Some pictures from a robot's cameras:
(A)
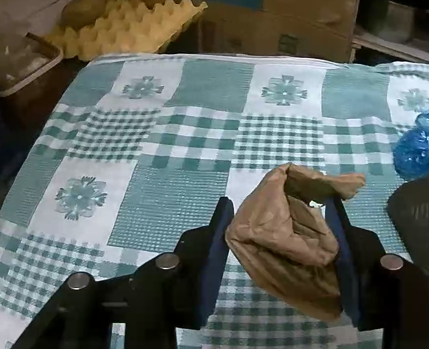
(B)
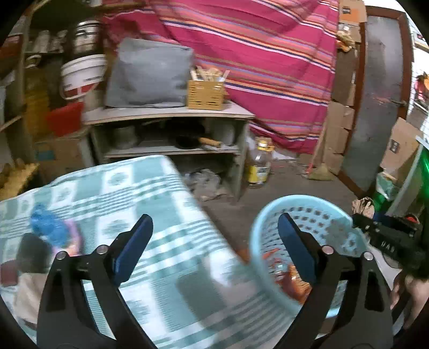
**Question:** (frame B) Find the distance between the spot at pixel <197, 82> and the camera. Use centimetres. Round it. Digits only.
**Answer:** 63

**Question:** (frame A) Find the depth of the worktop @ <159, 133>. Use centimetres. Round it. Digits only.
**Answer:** 28

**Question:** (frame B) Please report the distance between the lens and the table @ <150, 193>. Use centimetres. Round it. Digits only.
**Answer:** 32

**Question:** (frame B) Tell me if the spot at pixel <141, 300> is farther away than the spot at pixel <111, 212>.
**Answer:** No

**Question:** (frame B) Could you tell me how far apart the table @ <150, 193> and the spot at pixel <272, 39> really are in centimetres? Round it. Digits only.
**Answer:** 120

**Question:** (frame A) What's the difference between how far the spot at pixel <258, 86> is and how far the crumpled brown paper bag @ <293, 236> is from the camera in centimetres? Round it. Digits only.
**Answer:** 22

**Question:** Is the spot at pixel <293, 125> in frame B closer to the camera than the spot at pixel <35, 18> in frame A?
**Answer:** No

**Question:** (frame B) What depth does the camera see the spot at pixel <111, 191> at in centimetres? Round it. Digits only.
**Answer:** 31

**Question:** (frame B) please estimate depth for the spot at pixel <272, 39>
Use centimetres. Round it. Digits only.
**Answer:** 82

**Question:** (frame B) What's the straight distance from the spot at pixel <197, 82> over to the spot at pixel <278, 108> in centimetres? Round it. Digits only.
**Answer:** 71

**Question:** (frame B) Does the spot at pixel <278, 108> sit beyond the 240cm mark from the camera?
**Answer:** No

